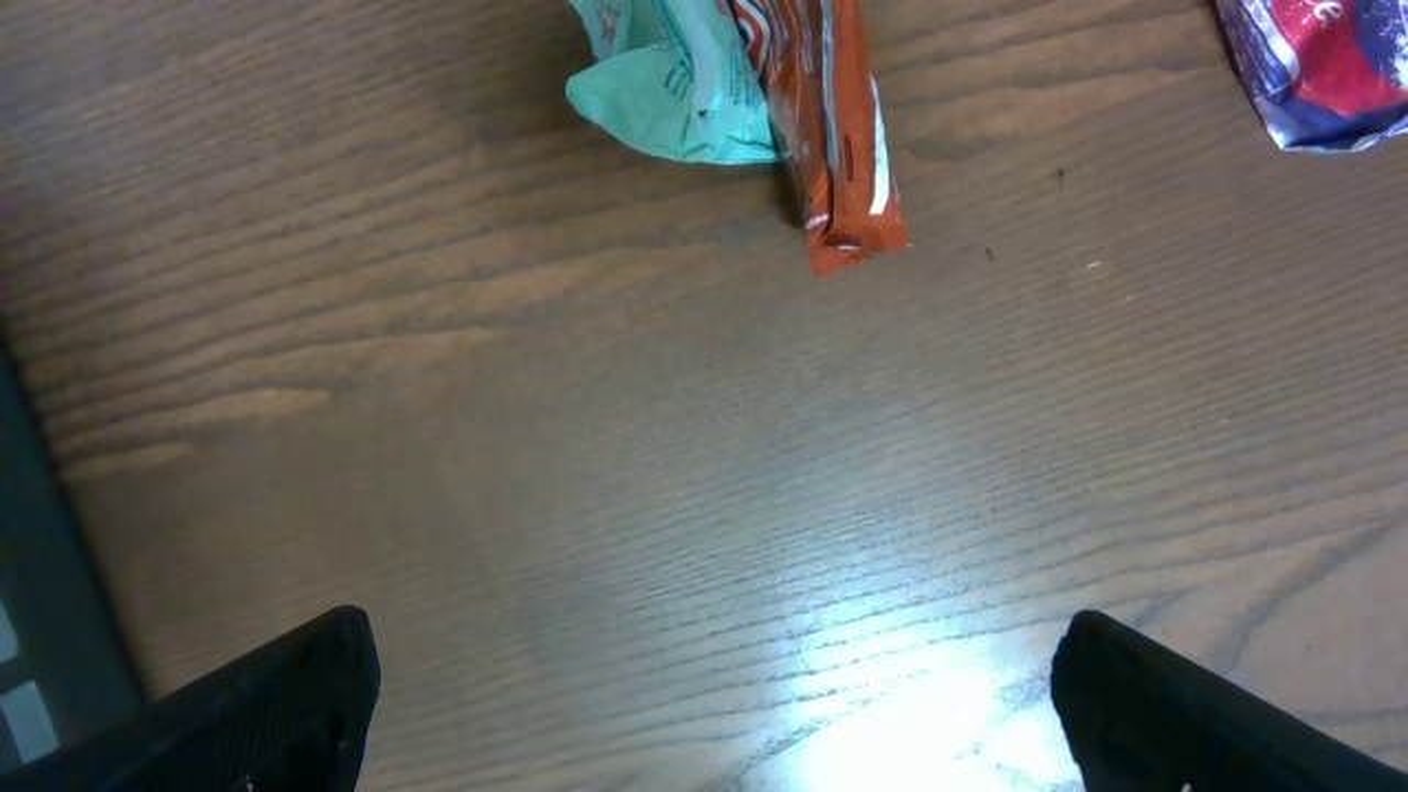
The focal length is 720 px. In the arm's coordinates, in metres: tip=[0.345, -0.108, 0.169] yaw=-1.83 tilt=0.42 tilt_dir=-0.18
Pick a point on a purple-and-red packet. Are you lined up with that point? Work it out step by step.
Purple-and-red packet: at (1316, 47)
Going straight down, the gripper lands at: (721, 468)
Offset right in the picture: about 0.209 m
Offset up in the picture: about 0.153 m
Picture right, in the arm's axes = (cos(yaw), sin(yaw)) = (cos(-1.83), sin(-1.83)) = (-0.256, -0.967)
Picture up, in the arm's axes = (-sin(yaw), cos(yaw)) = (0.967, -0.256)
Move = offset right * picture right + offset up * picture up = 0.209 * (-0.256, -0.967) + 0.153 * (0.967, -0.256) = (0.094, -0.241) m
Target = tip + move = (0.345, -0.108) + (0.094, -0.241) = (0.439, -0.349) m
Length of the move = sqrt(0.094^2 + (-0.241)^2) = 0.259 m
Lined up (within 0.02 m)? 0.259 >= 0.02, so no
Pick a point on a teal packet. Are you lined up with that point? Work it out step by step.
Teal packet: at (667, 91)
Going straight down, the gripper lands at: (721, 468)
Offset right in the picture: about -0.018 m
Offset up in the picture: about 0.125 m
Picture right, in the arm's axes = (cos(yaw), sin(yaw)) = (cos(-1.83), sin(-1.83)) = (-0.256, -0.967)
Picture up, in the arm's axes = (-sin(yaw), cos(yaw)) = (0.967, -0.256)
Move = offset right * picture right + offset up * picture up = -0.018 * (-0.256, -0.967) + 0.125 * (0.967, -0.256) = (0.125, -0.015) m
Target = tip + move = (0.345, -0.108) + (0.125, -0.015) = (0.470, -0.123) m
Length of the move = sqrt(0.125^2 + (-0.015)^2) = 0.126 m
Lined up (within 0.02 m)? 0.126 >= 0.02, so no
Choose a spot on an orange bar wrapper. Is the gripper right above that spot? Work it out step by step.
Orange bar wrapper: at (848, 150)
Going straight down, the gripper lands at: (721, 468)
Offset right in the picture: about 0.040 m
Offset up in the picture: about 0.108 m
Picture right, in the arm's axes = (cos(yaw), sin(yaw)) = (cos(-1.83), sin(-1.83)) = (-0.256, -0.967)
Picture up, in the arm's axes = (-sin(yaw), cos(yaw)) = (0.967, -0.256)
Move = offset right * picture right + offset up * picture up = 0.040 * (-0.256, -0.967) + 0.108 * (0.967, -0.256) = (0.094, -0.066) m
Target = tip + move = (0.345, -0.108) + (0.094, -0.066) = (0.439, -0.174) m
Length of the move = sqrt(0.094^2 + (-0.066)^2) = 0.115 m
Lined up (within 0.02 m)? 0.115 >= 0.02, so no
